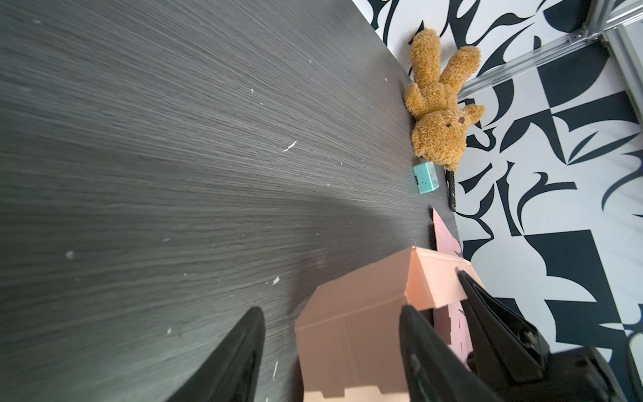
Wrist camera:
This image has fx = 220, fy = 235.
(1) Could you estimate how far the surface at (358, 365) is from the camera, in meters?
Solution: 0.14 meters.
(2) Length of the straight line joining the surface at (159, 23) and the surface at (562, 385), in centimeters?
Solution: 36 centimeters.
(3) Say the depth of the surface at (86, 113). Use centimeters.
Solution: 12 centimeters.
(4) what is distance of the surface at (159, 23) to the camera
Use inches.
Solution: 6 inches.
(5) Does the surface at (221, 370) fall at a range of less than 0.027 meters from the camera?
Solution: Nope.
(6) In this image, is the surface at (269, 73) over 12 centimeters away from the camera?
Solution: Yep.
